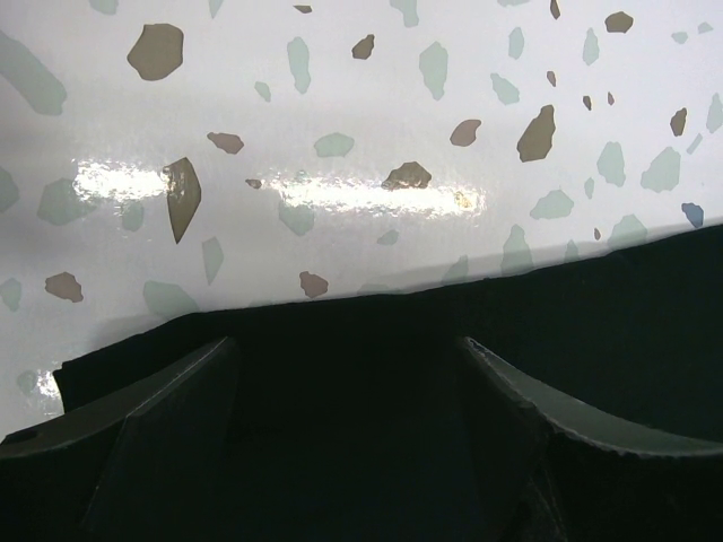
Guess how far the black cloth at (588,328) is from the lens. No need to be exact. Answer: The camera is 8 in from the black cloth at (588,328).
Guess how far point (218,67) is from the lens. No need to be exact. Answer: The camera is 6 in from point (218,67).
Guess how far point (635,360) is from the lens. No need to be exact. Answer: The camera is 8 in from point (635,360).
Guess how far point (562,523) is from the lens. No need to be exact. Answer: The camera is 3 in from point (562,523).
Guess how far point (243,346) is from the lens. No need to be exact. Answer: The camera is 6 in from point (243,346).
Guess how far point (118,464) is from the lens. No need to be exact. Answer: The camera is 3 in from point (118,464).
